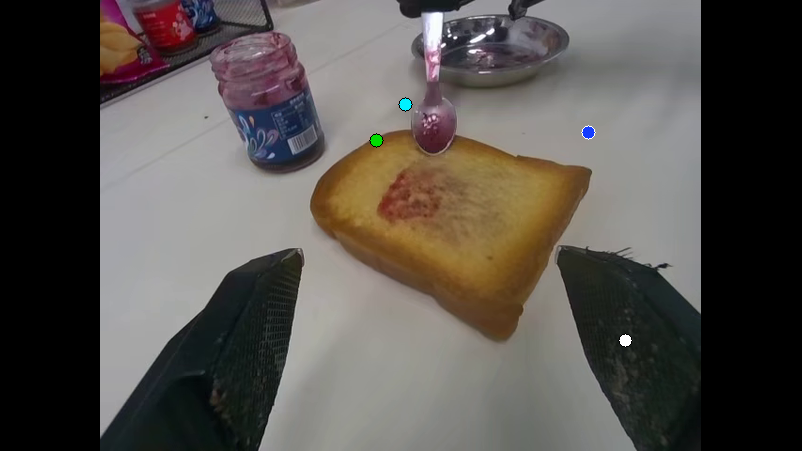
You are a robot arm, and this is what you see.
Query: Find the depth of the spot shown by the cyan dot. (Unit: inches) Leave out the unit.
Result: 12.7
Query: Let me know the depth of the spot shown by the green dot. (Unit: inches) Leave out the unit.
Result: 10.0
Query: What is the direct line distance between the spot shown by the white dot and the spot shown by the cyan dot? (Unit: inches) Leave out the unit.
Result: 11.3
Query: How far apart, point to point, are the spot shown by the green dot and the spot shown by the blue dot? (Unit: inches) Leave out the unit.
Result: 5.9
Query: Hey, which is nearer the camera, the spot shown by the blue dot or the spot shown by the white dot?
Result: spot shown by the white dot
